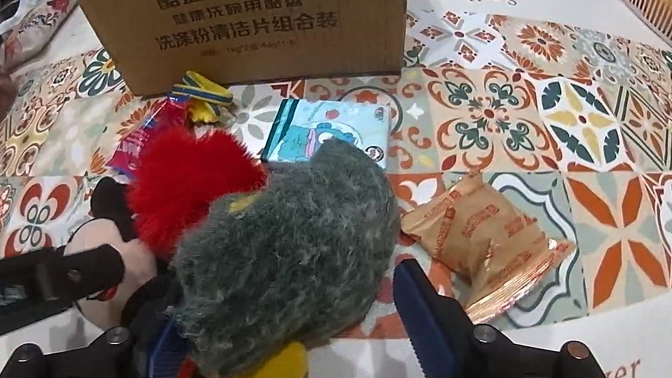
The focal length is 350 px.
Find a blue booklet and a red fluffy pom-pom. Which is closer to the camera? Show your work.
Blue booklet: at (301, 125), depth ≈ 20.3 cm
Red fluffy pom-pom: at (183, 170), depth ≈ 15.6 cm
Compare the depths: 15.6 < 20.3
Closer to the camera: red fluffy pom-pom
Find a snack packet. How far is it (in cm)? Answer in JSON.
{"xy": [468, 228], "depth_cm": 15.4}
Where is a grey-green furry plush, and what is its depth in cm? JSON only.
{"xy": [295, 266], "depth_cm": 11.4}
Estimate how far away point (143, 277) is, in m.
0.156
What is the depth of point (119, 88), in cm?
30.4
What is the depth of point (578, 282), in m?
0.148
